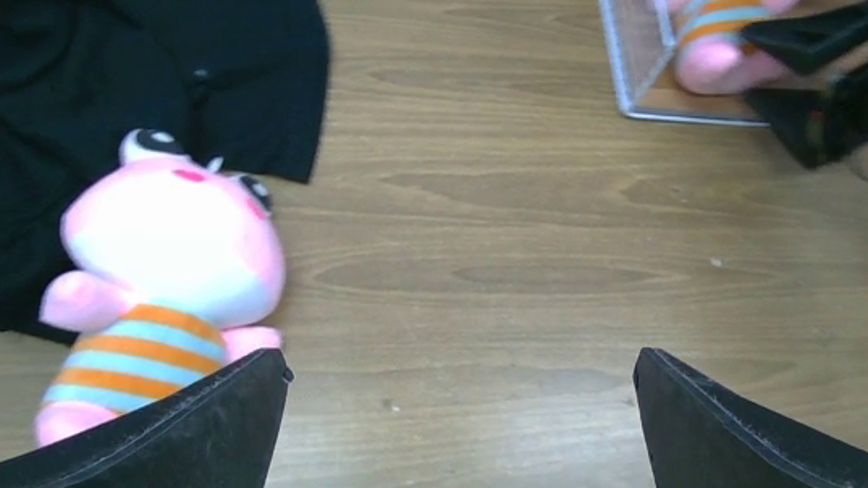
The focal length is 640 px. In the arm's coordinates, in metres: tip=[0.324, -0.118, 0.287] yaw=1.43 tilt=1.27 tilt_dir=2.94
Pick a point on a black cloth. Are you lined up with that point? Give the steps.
Black cloth: pixel (125, 36)
Going straight down, the gripper lands at: (383, 477)
Error right in the picture: about -0.197 m
Error up in the picture: about 0.282 m
Picture right, in the arm's axes = (cos(yaw), sin(yaw)) = (cos(1.43), sin(1.43)) = (0.140, 0.990)
Picture up, in the arm's axes = (-sin(yaw), cos(yaw)) = (-0.990, 0.140)
Move = error right * picture right + error up * picture up = -0.197 * (0.140, 0.990) + 0.282 * (-0.990, 0.140) = (-0.307, -0.156) m
Goal = tip + move = (0.324, -0.118) + (-0.307, -0.156) = (0.017, -0.274) m
Distance to move = sqrt((-0.307)^2 + (-0.156)^2) = 0.344 m
Lined up (within 0.02 m)? 0.344 >= 0.02, so no
